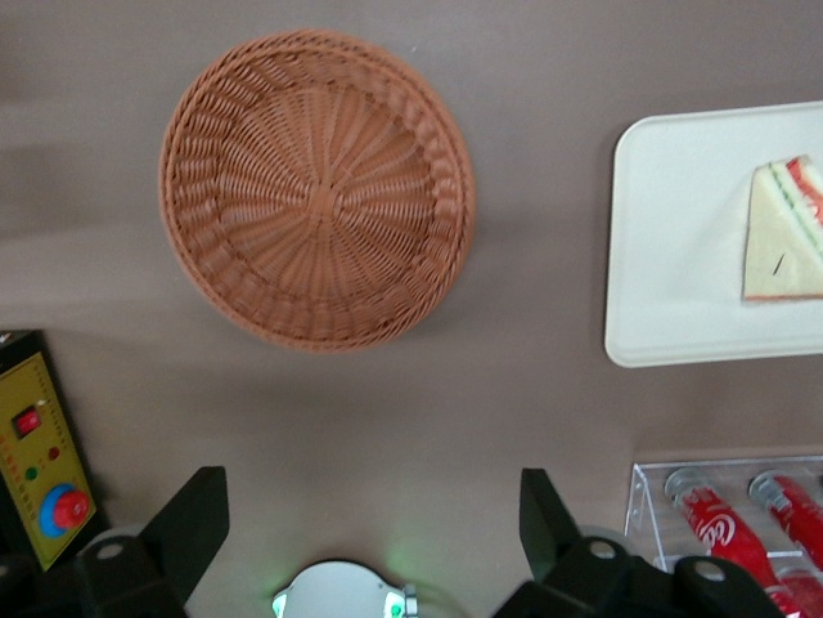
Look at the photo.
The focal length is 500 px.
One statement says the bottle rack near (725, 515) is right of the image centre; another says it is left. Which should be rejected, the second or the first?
The second

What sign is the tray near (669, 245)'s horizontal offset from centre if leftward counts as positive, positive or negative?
Negative

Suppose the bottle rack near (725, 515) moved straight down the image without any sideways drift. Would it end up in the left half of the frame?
No

